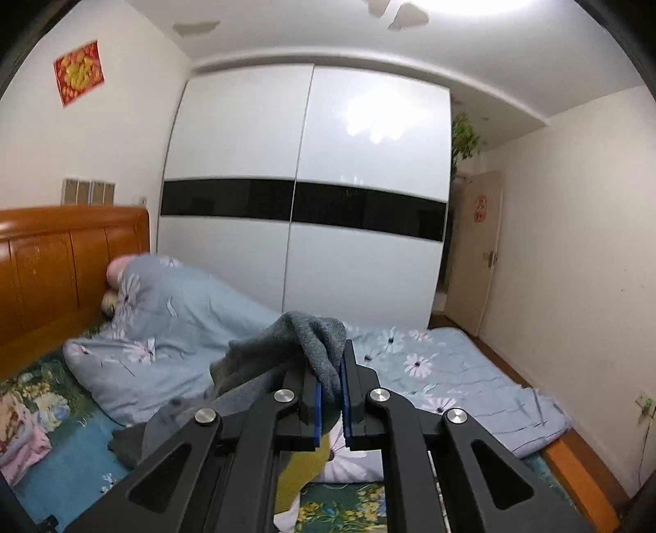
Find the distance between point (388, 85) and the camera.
about 1.42 m
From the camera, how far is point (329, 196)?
about 1.57 m
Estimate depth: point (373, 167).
about 1.54 m
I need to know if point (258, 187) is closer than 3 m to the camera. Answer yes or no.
yes
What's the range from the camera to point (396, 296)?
about 1.67 m
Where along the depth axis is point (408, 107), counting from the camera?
about 1.46 m
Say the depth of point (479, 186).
about 2.86 m
